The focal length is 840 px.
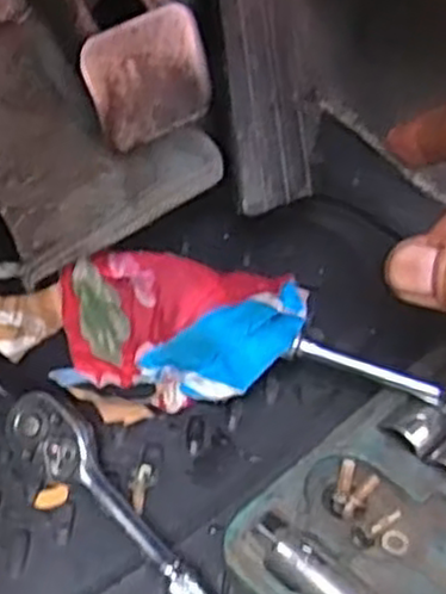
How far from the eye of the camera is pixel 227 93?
1.424 feet

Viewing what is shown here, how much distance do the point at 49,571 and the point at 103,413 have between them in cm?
8.5

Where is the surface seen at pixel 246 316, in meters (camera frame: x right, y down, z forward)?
(0.011, 0.010, 0.410)

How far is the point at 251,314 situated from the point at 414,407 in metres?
0.09

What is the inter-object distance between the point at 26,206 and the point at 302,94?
0.16m

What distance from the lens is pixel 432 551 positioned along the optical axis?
36.0cm

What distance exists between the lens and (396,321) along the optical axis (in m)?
0.49

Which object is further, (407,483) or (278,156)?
(278,156)

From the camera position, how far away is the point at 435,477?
0.38 metres

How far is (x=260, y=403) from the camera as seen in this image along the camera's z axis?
45.0 cm

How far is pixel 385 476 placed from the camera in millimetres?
383

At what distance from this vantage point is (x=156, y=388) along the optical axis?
426 millimetres

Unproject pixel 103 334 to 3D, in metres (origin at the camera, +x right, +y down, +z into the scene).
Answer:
(-0.061, 0.019, 0.421)

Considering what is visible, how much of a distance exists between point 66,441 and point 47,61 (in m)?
0.18

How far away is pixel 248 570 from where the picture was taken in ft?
1.13

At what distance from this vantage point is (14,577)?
0.38 metres

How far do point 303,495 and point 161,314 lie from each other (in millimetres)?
112

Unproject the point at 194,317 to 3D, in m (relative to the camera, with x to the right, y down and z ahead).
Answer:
(-0.014, 0.011, 0.407)
